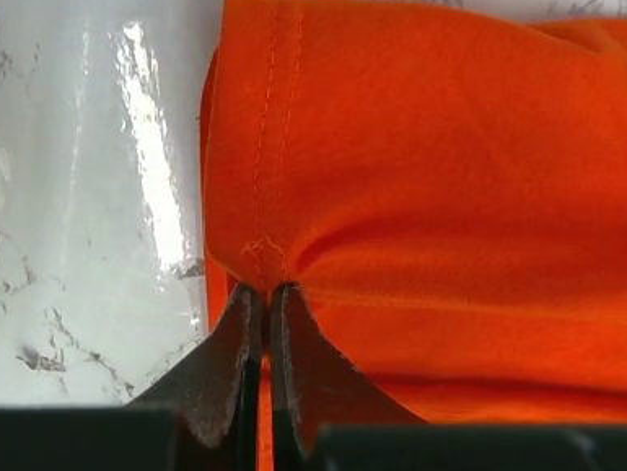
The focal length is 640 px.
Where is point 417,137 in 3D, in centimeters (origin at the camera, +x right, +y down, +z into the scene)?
(2.8, -2.6, 17.4)

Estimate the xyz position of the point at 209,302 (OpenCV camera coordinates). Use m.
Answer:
(-0.032, 0.021, 0.197)

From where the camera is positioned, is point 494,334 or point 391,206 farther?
point 494,334

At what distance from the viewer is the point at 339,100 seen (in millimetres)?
168

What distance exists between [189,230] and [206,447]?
0.505ft

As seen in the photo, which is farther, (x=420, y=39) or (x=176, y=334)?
(x=176, y=334)

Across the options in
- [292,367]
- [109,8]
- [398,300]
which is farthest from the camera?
[398,300]

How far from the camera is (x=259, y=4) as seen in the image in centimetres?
15.9

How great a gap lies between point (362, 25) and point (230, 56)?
0.035 m

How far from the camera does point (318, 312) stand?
0.197 meters

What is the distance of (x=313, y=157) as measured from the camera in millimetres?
173

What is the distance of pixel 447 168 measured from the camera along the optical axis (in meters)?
0.178

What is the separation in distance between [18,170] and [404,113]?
0.359 ft

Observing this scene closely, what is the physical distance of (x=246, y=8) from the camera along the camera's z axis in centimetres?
15.9

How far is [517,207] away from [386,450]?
0.163 m

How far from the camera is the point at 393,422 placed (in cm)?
7.3

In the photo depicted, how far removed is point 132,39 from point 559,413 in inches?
7.05

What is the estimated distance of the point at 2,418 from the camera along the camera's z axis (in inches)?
1.32

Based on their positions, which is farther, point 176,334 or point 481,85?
point 176,334

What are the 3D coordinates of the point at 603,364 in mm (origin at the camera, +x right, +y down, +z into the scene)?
(94, 42, 214)

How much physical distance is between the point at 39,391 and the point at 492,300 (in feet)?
0.490

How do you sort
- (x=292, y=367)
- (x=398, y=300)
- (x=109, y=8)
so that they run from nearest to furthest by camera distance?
(x=292, y=367) < (x=109, y=8) < (x=398, y=300)

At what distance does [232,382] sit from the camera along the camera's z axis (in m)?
0.089
